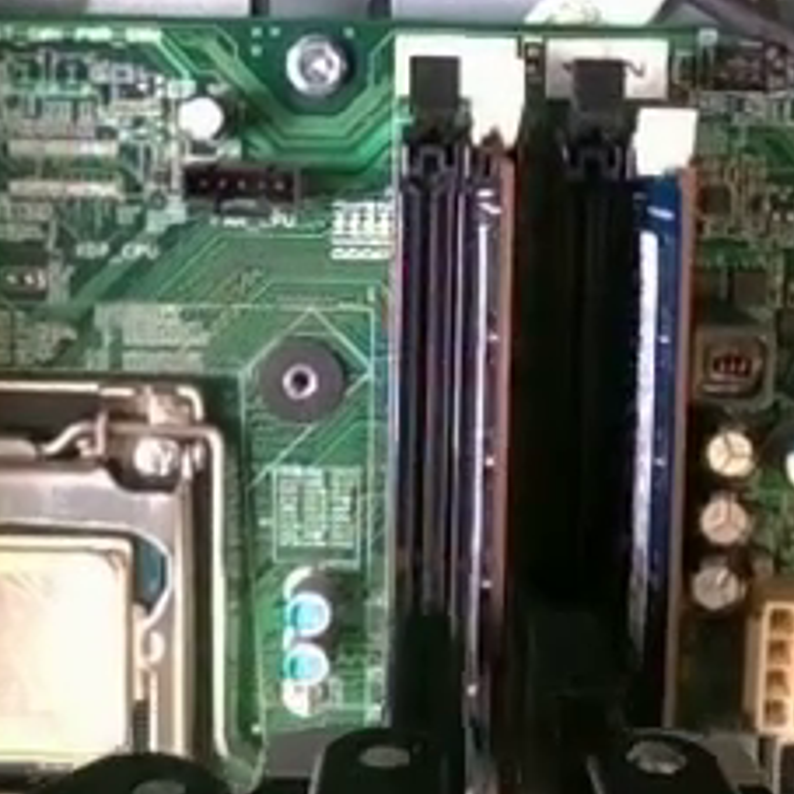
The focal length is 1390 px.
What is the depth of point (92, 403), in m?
0.190
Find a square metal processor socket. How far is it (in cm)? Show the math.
Position in the image: (19, 617)
Opposite edges: (20, 536), (20, 764)
Size in the image = 764 - 536 = 228 px
True size ≈ 3.3 cm
Distance from the camera = focal length · true size / size in the image = 1390 · 3.3 / 228 = 20.1 cm
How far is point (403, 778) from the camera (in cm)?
11.3
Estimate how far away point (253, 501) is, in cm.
19.3
